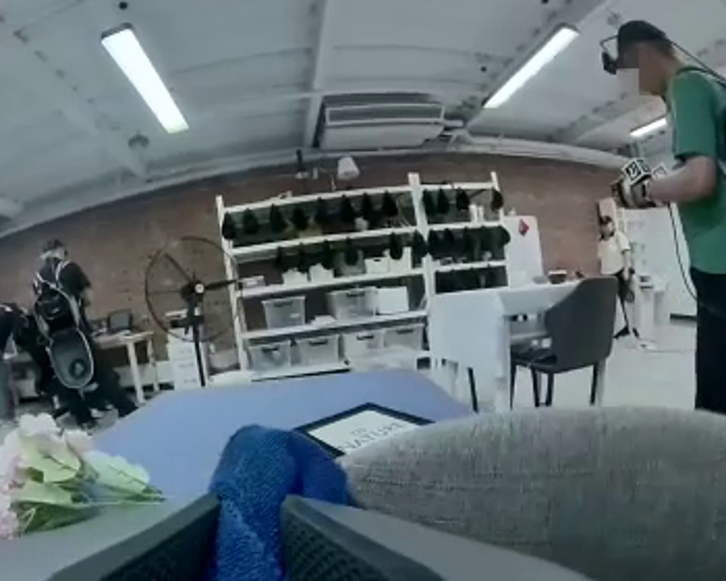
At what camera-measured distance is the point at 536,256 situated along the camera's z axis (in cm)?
399.1

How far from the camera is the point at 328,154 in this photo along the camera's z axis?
12.827ft

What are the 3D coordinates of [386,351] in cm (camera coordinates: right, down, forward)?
(26.8, 64.4, 341.3)

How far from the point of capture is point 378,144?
3.960 m

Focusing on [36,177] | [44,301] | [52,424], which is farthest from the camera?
[36,177]

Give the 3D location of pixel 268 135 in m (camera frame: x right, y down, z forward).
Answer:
(-1.041, -1.932, 3.638)

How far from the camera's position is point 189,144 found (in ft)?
10.697

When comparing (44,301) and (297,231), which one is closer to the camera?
(44,301)

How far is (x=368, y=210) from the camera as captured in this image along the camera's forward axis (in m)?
3.420

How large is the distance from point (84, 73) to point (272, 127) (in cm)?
212.2

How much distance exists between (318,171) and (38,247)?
3924mm

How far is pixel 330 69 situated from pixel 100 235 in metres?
3.346

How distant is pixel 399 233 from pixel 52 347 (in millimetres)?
3443

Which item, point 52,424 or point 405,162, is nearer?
point 52,424

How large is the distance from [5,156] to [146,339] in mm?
2743

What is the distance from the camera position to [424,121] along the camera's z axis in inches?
139.72

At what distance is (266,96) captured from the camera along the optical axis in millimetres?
2837

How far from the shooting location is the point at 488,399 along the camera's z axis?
2196mm

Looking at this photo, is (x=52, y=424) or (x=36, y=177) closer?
(x=52, y=424)

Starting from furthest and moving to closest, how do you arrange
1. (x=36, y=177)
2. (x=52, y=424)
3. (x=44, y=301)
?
(x=36, y=177) > (x=44, y=301) > (x=52, y=424)

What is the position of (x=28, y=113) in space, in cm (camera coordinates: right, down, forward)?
(-269.7, -179.9, 160.6)

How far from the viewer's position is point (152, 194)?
11.020ft

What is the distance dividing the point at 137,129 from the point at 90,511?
3755 millimetres
